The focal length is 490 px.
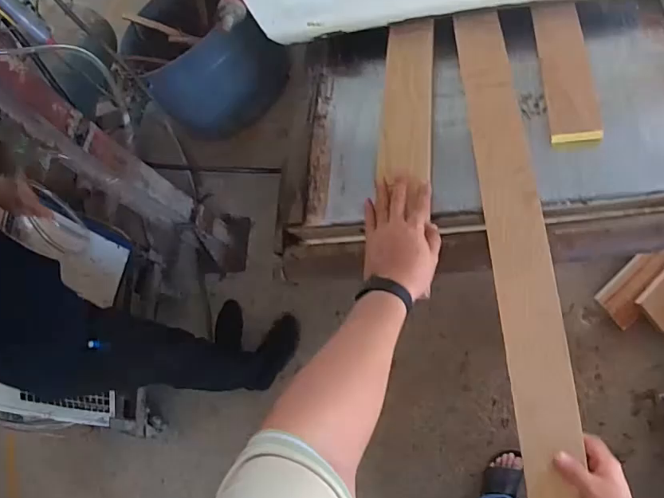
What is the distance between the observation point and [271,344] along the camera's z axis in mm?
1582

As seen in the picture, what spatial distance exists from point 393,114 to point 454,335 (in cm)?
84.7

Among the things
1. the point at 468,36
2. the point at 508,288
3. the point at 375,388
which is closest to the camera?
the point at 375,388

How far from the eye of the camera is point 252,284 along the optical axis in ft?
5.825

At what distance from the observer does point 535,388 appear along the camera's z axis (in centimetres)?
53.2

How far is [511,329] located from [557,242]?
0.138 meters

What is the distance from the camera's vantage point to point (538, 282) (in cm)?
56.9

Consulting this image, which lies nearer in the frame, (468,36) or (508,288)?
(508,288)

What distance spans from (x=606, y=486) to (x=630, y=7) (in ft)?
2.440

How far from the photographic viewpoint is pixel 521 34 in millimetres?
689

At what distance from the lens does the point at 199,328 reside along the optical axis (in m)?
1.750

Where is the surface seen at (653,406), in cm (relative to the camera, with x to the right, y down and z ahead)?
(87.1, 48.8, 113.0)

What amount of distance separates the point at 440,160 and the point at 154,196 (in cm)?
104.5

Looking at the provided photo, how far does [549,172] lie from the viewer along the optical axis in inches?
24.65

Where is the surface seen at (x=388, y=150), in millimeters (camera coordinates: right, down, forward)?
(81, -144, 704)

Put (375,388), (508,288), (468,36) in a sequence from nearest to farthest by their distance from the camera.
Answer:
(375,388)
(508,288)
(468,36)

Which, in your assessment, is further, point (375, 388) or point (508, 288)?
point (508, 288)

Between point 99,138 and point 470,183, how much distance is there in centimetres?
100.2

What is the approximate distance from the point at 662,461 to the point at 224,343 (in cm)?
143.1

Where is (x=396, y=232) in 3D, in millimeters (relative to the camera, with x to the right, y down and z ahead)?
(81, -21, 615)

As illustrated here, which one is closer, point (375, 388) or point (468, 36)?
point (375, 388)

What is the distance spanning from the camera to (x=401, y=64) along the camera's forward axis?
0.751 metres

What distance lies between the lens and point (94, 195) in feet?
6.970
